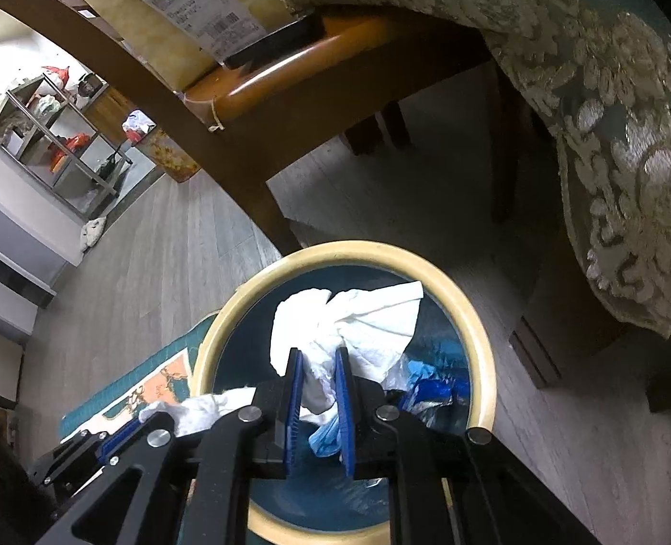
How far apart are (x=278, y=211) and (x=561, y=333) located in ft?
1.045

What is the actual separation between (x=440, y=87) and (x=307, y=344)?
3.305 ft

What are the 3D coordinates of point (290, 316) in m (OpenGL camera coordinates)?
(-0.025, -0.024, -0.158)

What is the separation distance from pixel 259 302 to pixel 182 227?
2.716 feet

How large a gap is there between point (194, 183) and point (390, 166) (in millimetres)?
825

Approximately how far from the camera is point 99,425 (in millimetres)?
315

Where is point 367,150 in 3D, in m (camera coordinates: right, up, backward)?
(0.091, 0.333, -0.753)

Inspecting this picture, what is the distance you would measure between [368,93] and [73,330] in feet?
5.234

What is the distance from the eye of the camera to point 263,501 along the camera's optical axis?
0.191m

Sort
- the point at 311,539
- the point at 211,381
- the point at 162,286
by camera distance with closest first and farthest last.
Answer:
the point at 311,539 < the point at 211,381 < the point at 162,286

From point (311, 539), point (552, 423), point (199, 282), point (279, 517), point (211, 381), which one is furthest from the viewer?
point (199, 282)

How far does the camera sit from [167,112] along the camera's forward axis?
0.538 feet

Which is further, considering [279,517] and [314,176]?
[314,176]

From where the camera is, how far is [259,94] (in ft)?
0.614

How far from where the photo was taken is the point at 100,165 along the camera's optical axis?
1949 mm

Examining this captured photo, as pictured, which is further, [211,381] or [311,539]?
[211,381]

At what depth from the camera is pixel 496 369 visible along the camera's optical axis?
0.389 m

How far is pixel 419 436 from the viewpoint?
0.223ft

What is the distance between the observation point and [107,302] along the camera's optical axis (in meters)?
0.946

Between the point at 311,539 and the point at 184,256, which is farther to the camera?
the point at 184,256

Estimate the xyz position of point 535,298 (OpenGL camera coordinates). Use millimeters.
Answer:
(218, -25, -266)

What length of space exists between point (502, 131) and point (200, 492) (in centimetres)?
45.5

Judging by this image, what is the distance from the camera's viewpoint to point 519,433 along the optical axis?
0.325m
